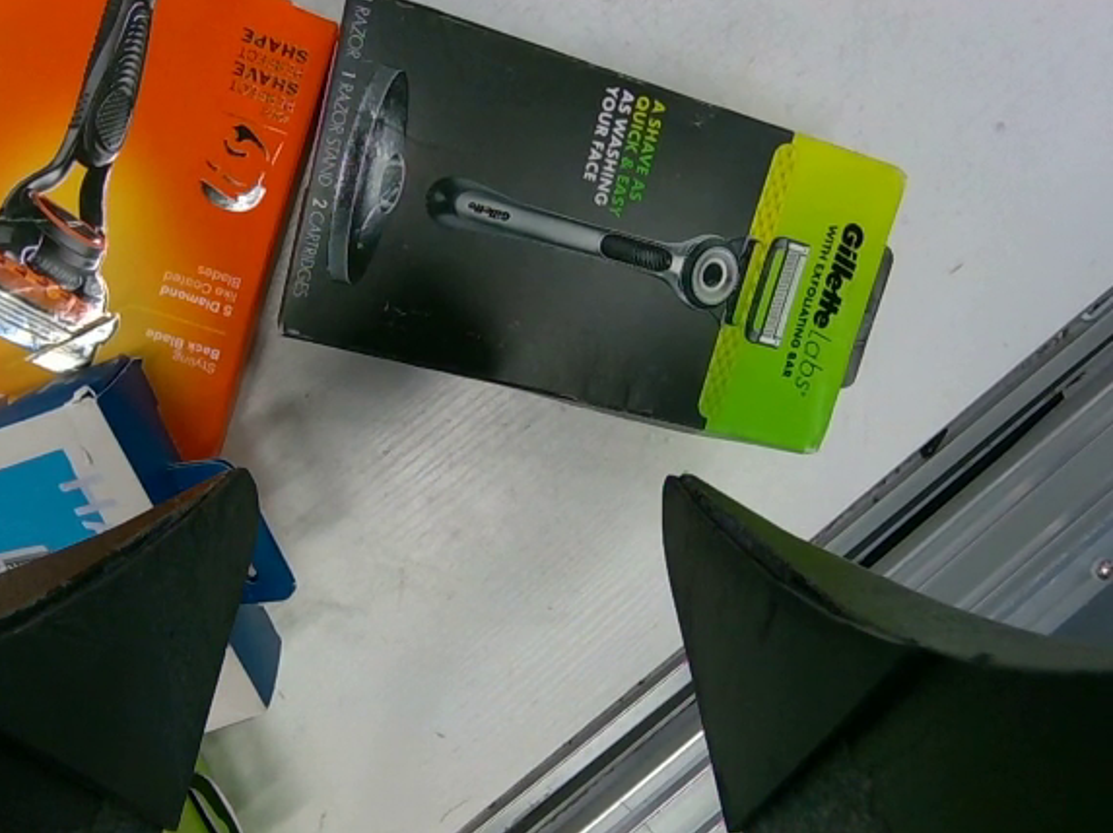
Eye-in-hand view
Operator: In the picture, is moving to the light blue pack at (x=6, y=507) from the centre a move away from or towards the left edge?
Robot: towards
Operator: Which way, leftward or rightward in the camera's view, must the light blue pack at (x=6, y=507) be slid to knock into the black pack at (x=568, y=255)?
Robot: rightward
